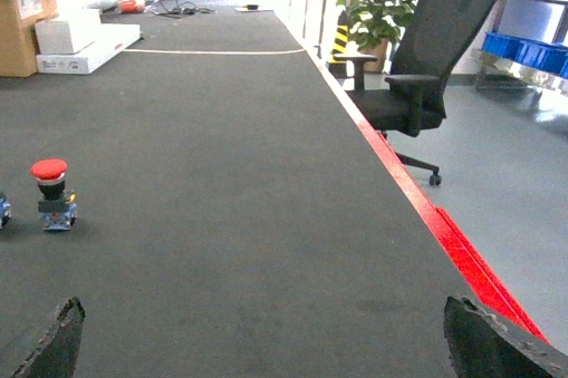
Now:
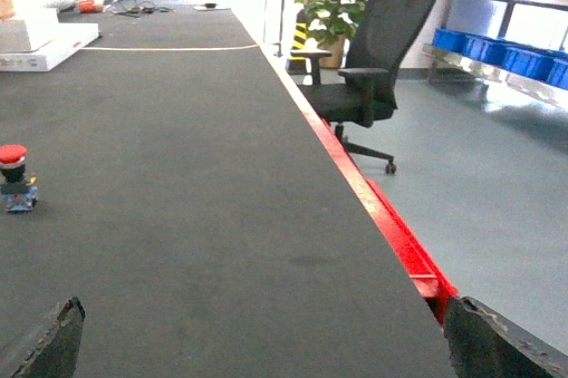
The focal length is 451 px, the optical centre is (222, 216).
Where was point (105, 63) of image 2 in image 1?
[147, 66]
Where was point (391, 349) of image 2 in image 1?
out of view
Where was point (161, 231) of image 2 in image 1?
[210, 261]
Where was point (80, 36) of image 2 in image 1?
[122, 37]
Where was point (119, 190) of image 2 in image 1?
[164, 209]
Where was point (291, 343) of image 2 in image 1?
out of view
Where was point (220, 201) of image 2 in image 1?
[273, 226]
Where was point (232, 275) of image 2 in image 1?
[292, 320]
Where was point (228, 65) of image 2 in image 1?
[274, 70]
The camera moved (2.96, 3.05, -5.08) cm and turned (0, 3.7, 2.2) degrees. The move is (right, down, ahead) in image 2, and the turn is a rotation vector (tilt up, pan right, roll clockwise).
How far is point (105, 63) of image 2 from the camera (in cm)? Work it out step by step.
Same point in image 1: (147, 66)
Lens distortion: small
With the camera's turn undone = (147, 66) rotated by (0, -3.7, -2.2) degrees = (111, 68)
Shift in x = 111 − 105 = 6 px, too small to triangulate
Depth ≈ 125.5 cm
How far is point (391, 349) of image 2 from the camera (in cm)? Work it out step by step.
Same point in image 1: out of view, so can't triangulate
Depth ≈ 37.4 cm
